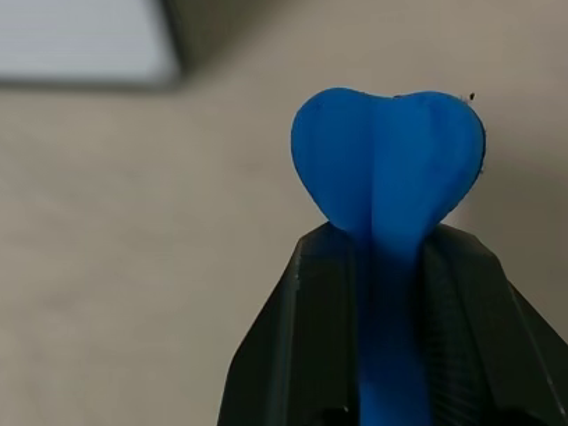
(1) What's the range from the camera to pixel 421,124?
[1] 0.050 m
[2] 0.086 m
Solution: [2] 0.086 m
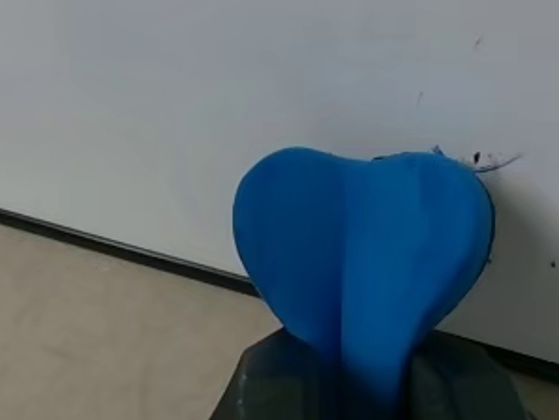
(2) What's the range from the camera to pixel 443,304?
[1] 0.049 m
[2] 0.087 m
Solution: [2] 0.087 m
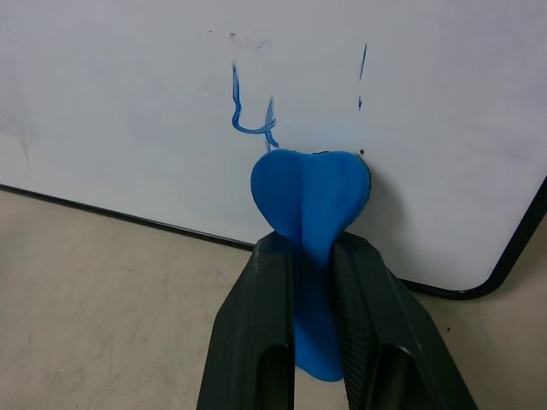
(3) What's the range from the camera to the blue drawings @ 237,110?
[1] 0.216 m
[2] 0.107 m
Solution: [2] 0.107 m
